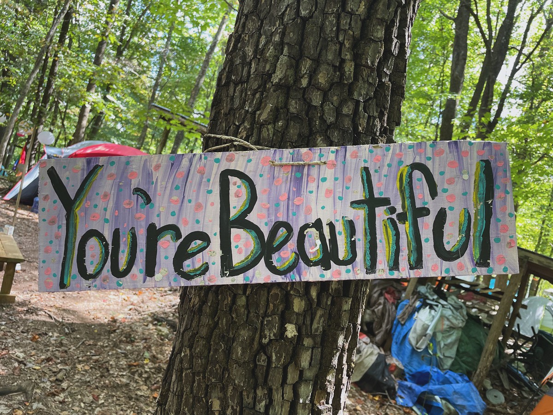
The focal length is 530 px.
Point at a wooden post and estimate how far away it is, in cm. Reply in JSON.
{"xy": [497, 327], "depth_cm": 397.3}
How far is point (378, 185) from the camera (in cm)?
158.4
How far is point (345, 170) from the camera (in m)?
1.582
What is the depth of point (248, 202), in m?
1.585
